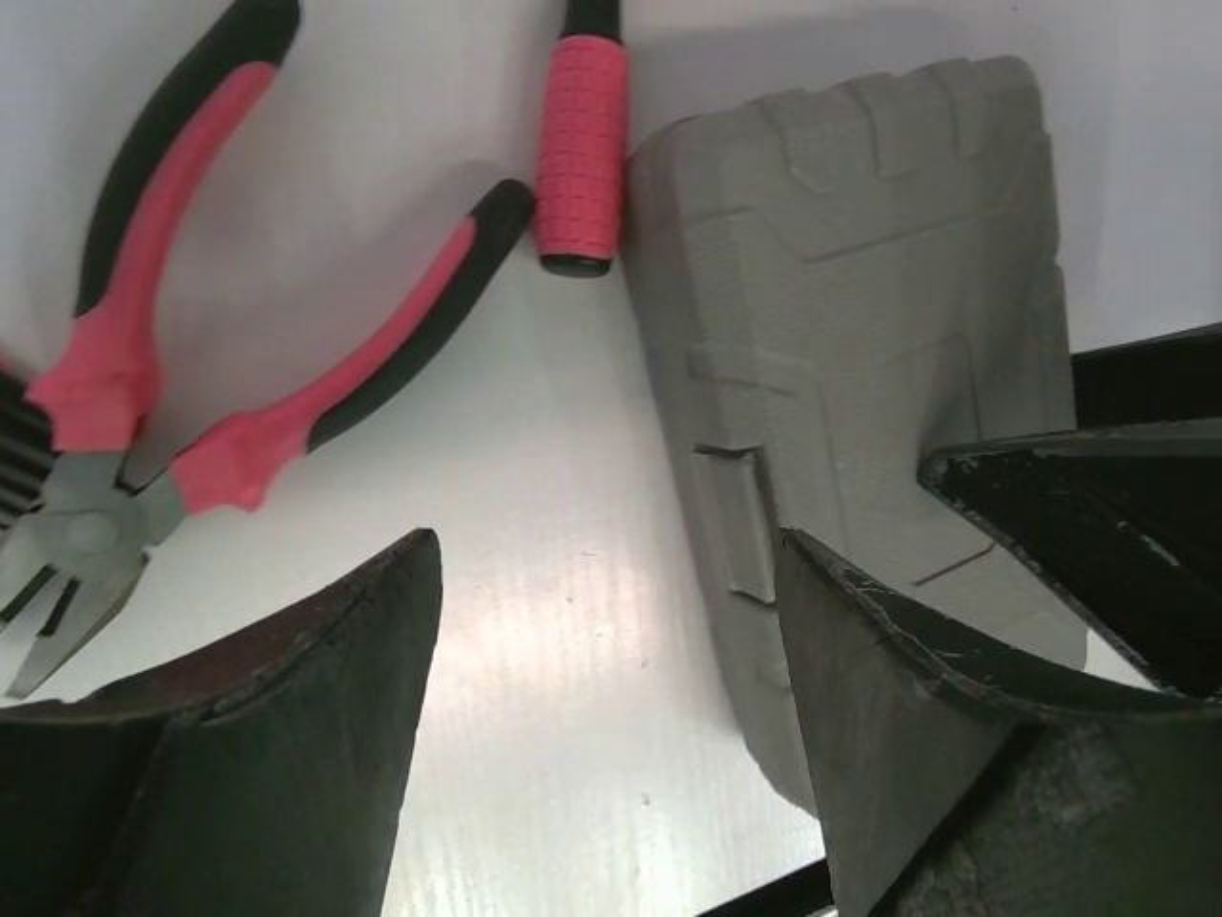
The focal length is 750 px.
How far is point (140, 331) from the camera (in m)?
0.149
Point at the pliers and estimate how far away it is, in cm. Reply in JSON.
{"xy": [73, 554], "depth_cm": 15.3}
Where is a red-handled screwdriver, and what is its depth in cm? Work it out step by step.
Location: (583, 144)
Edge pixels: (543, 135), (625, 140)
Span in pixels = sqrt((625 - 543)^2 + (140 - 135)^2) = 82 px
Physical span ≈ 2.0 cm
Distance = focal length * physical span / span in pixels = 750 * 2.0 / 82 = 18.3 cm
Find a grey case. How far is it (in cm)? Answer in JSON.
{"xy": [842, 249], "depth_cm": 17.9}
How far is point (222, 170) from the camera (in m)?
0.167
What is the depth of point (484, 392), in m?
0.198
